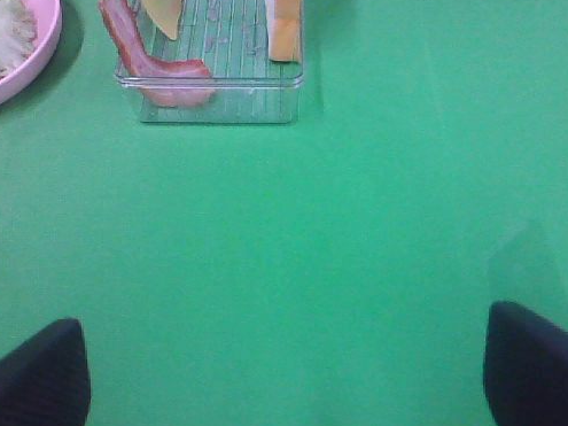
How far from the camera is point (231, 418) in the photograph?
318 mm

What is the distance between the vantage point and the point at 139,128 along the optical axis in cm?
43.2

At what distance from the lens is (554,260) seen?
374 millimetres

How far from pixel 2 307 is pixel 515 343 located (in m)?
0.33

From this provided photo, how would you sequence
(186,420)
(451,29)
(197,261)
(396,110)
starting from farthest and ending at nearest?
(451,29) > (396,110) > (197,261) > (186,420)

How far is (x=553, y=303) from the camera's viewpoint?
35.7 cm

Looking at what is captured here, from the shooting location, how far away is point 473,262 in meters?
0.37

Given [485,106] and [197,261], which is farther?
[485,106]

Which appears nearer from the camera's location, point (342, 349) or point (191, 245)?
point (342, 349)

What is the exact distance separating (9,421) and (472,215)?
34.9 centimetres

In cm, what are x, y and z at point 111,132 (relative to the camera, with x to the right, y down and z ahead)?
(-12.9, -6.0, 43.0)

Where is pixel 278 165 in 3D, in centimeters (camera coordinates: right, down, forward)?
(-0.4, -3.4, 41.4)

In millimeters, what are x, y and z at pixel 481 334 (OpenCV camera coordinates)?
(117, 72, 346)

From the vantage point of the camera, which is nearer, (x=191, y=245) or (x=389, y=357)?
(x=389, y=357)

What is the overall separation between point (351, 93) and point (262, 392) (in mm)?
243

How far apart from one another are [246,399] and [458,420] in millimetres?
117

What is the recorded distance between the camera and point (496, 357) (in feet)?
0.38

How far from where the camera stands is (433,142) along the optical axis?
0.43 m

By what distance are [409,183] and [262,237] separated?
0.11 m

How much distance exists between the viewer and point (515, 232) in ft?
1.26

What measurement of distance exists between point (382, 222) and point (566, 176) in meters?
0.14

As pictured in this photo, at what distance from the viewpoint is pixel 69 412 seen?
109 millimetres

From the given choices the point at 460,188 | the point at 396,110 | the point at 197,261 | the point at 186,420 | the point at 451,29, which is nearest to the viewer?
the point at 186,420
